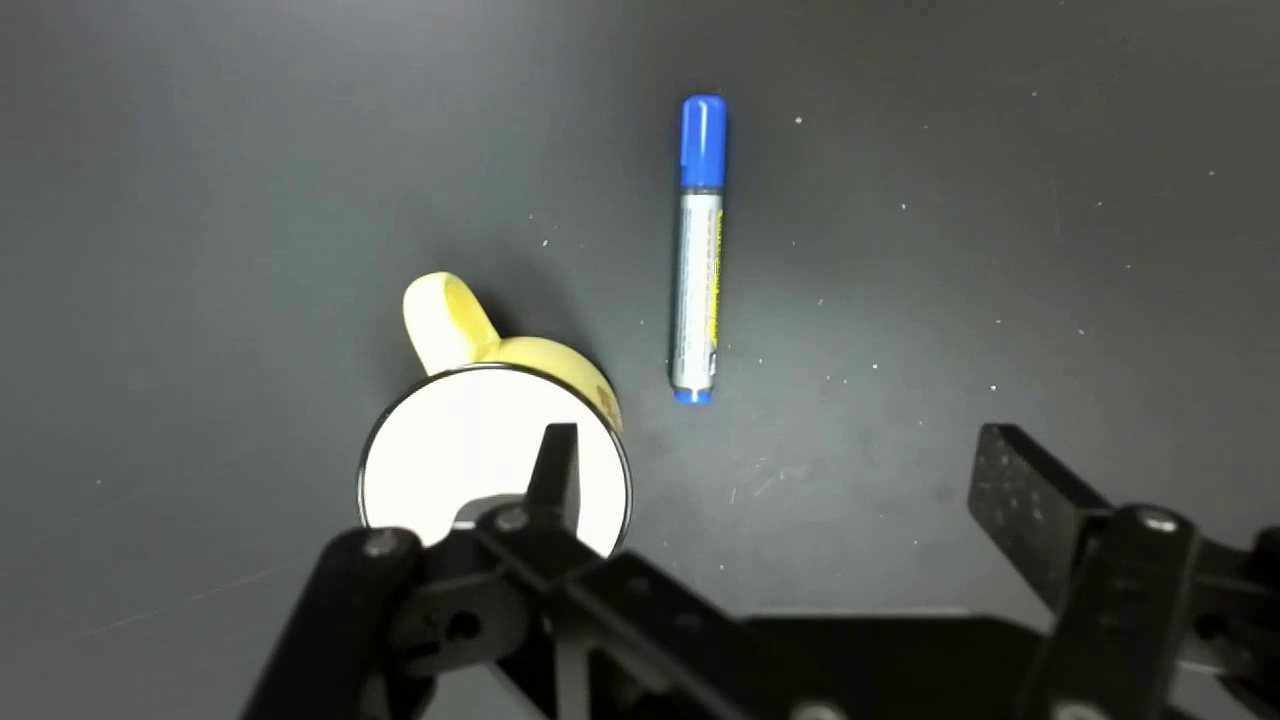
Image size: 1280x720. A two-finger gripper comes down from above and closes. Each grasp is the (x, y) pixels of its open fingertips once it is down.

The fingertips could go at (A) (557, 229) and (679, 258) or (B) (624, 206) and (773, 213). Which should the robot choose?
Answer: B

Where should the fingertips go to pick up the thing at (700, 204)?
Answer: [[634, 244], [755, 269]]

